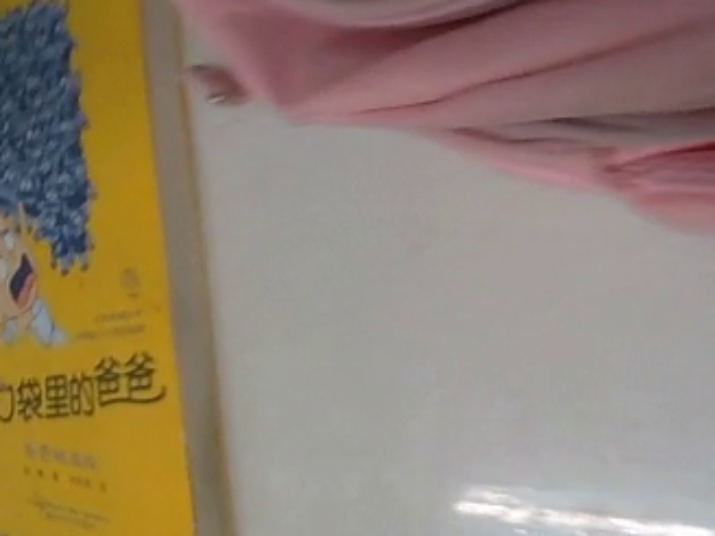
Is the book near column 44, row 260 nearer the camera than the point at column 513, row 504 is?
Nope

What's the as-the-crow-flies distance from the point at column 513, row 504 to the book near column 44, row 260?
0.175 m

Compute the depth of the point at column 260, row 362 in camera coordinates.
0.269 m

